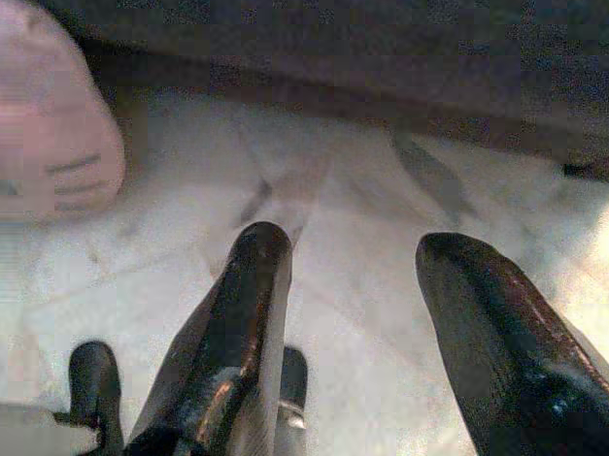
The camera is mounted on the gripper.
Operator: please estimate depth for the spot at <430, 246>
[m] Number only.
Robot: 0.097
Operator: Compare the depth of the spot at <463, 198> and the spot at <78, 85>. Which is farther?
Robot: spot at <463, 198>
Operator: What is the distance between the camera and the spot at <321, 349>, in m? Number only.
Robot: 0.650
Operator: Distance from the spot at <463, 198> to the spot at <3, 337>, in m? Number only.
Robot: 0.828
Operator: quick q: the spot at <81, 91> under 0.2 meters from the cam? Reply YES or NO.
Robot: NO
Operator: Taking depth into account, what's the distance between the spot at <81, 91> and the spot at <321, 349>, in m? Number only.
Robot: 0.506
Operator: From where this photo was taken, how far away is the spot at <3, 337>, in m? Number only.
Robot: 0.620
